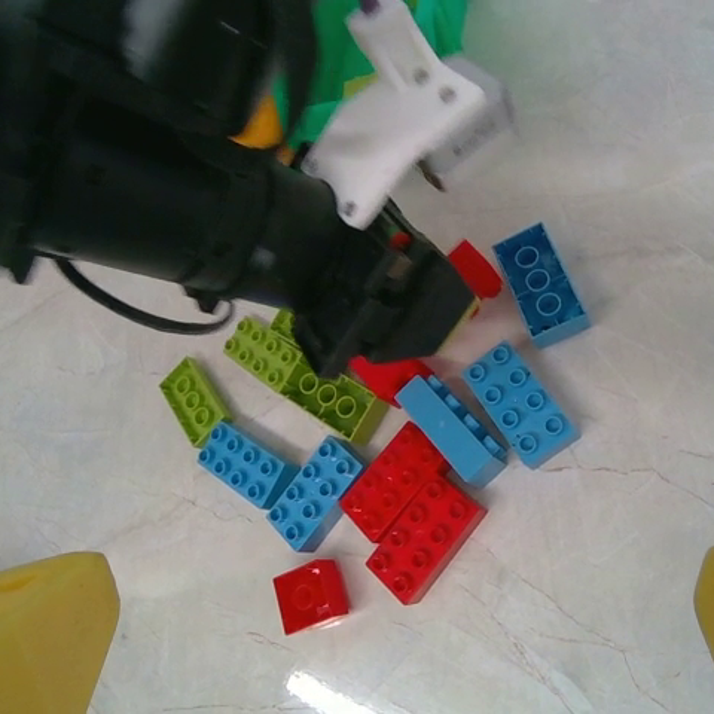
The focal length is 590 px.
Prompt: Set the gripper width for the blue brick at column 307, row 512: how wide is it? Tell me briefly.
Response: Best guess: 3.4 centimetres.

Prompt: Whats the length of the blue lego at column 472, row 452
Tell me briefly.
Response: around 6.9 centimetres

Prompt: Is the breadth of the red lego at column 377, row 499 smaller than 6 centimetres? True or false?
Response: True.

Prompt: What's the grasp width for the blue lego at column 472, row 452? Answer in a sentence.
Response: I'd estimate 2.5 centimetres.

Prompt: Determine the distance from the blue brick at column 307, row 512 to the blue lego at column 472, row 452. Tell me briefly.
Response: ~10.7 centimetres

